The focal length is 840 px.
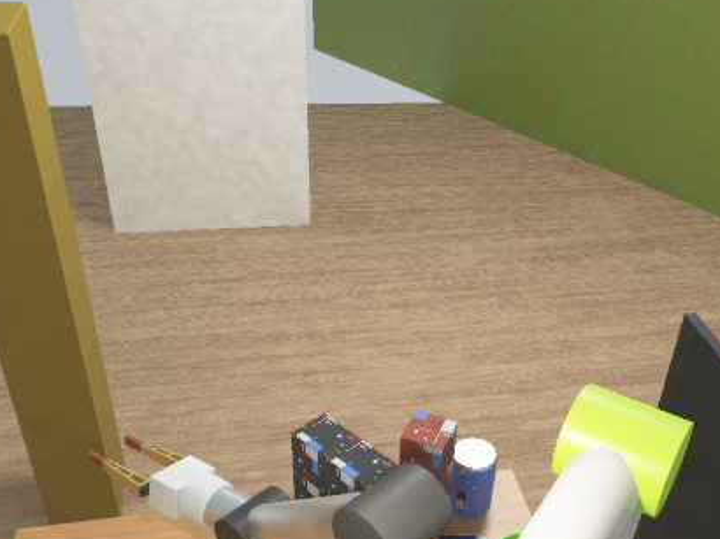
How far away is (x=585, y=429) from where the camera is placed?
32.11 inches

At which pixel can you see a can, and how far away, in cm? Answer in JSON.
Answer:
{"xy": [473, 478], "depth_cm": 123.3}

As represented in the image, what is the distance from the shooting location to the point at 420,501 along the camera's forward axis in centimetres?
75.9

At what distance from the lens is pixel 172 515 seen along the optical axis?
1135mm

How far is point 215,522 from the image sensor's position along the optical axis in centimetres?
109.0

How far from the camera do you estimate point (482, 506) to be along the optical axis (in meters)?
1.269

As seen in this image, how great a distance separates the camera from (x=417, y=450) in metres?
1.149

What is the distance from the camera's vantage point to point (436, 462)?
1.146 metres

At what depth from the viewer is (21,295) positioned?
2077 mm
